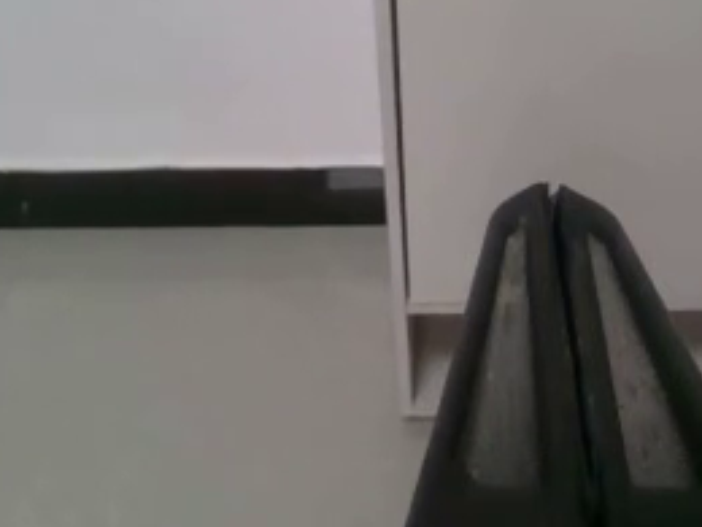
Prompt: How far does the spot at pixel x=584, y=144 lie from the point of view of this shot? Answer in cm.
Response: 62.2

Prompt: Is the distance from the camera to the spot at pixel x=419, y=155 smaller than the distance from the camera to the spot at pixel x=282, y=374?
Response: yep

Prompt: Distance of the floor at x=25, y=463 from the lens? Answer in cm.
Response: 87.5

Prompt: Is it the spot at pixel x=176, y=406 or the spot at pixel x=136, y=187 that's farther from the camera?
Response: spot at pixel x=136, y=187

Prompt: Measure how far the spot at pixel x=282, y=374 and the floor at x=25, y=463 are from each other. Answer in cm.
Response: 24.6

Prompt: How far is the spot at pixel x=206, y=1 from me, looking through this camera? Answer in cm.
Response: 89.5

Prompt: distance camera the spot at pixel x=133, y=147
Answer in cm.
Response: 101.8

